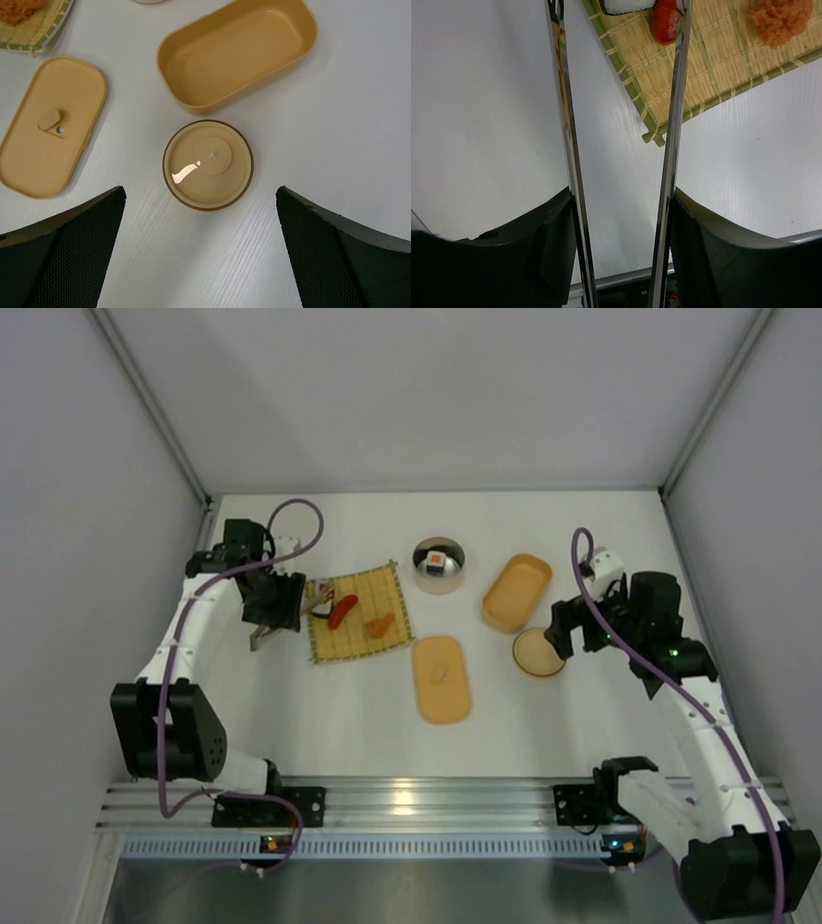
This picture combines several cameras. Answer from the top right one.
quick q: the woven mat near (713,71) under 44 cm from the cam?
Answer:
yes
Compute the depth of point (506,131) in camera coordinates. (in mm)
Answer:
258 mm
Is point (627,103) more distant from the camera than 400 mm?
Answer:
no
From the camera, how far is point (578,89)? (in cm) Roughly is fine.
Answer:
24 cm
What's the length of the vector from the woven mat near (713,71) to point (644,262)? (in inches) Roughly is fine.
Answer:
11 in
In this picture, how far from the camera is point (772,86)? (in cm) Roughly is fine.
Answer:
25 cm
